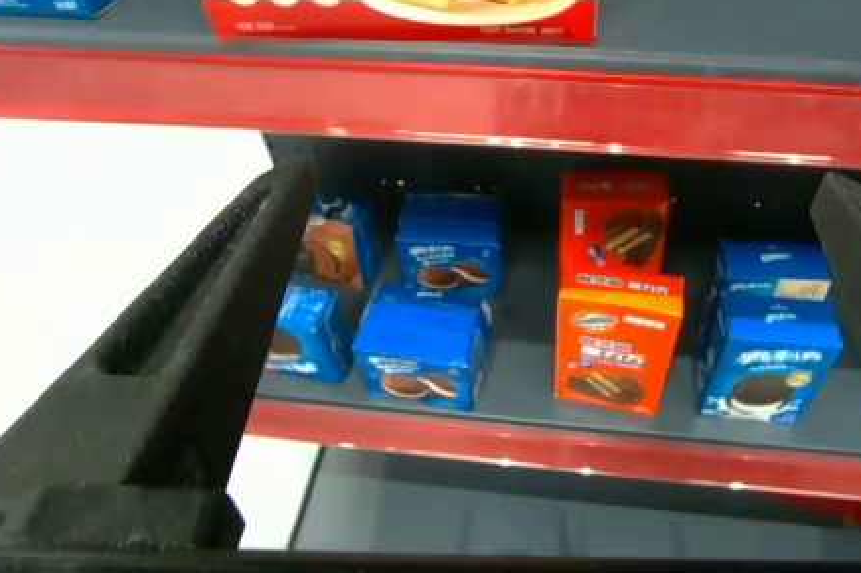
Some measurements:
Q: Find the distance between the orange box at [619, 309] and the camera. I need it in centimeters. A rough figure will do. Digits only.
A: 61
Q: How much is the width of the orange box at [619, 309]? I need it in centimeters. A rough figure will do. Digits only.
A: 11
